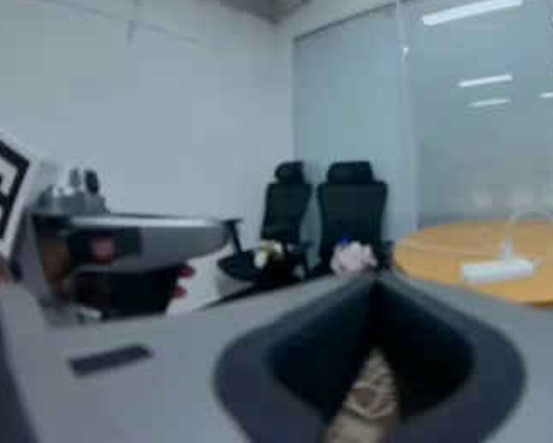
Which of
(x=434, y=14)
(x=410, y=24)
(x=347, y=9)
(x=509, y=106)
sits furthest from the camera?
(x=347, y=9)

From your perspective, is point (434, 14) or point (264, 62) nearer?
point (434, 14)

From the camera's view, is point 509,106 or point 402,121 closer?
point 509,106

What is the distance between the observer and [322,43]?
5.988ft

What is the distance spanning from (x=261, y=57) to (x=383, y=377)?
8.495 feet

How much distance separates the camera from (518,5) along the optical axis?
676mm

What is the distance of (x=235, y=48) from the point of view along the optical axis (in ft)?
6.536

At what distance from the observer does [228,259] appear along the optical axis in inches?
79.50

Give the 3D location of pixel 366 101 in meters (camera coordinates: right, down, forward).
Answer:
(0.619, -0.864, 1.635)

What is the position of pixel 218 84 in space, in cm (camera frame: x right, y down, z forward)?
(-52.9, -106.1, 196.7)

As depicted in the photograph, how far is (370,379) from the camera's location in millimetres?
1199

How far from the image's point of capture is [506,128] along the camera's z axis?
98.0cm

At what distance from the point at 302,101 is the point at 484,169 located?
5.251ft

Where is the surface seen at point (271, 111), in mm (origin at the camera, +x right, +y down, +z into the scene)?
(-90, -993, 2285)

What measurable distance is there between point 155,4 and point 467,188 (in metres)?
2.556

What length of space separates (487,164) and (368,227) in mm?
876

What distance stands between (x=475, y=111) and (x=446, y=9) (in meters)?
0.766

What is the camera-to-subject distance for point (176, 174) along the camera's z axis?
188.3 cm

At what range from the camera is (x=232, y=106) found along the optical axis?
206.2 cm

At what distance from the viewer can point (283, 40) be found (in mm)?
2150

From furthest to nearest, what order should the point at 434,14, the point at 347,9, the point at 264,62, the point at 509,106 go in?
the point at 264,62, the point at 347,9, the point at 434,14, the point at 509,106

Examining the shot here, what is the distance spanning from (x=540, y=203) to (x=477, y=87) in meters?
0.813

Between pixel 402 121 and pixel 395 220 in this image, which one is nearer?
pixel 402 121
